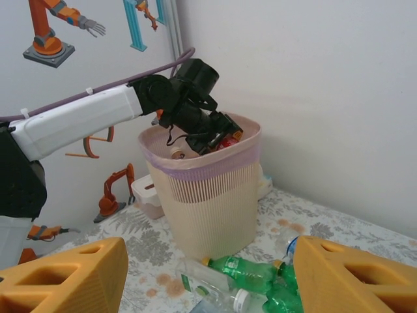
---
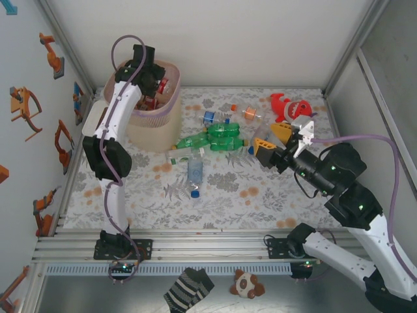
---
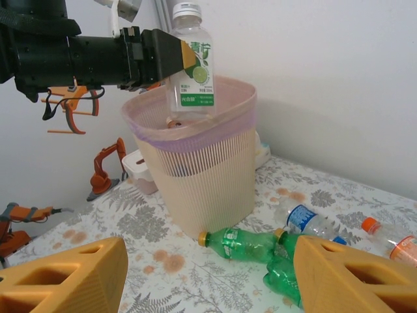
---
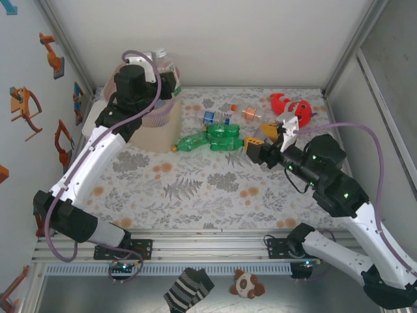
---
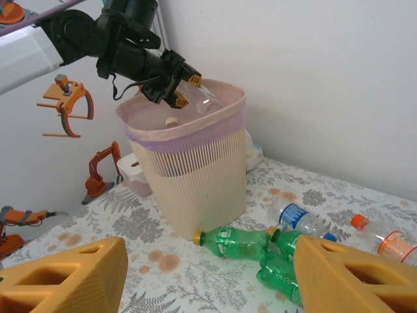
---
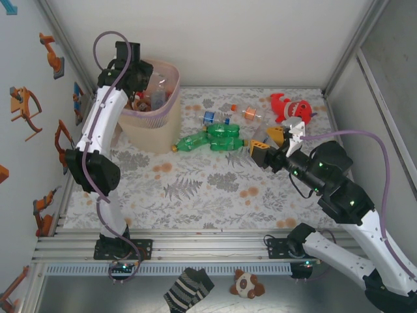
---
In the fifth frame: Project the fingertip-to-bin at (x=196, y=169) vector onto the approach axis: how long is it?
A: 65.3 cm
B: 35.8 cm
B: 35.8 cm
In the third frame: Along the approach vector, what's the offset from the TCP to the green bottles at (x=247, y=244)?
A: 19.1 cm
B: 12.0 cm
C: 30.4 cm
C: 30.4 cm
